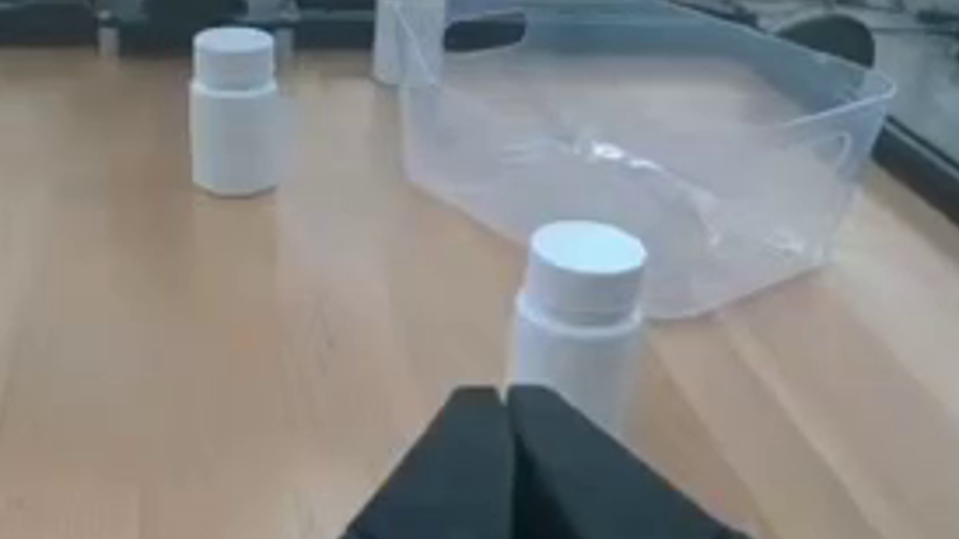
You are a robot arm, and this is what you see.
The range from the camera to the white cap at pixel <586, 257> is 13.4 in.
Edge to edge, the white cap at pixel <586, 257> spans 1.3 in.
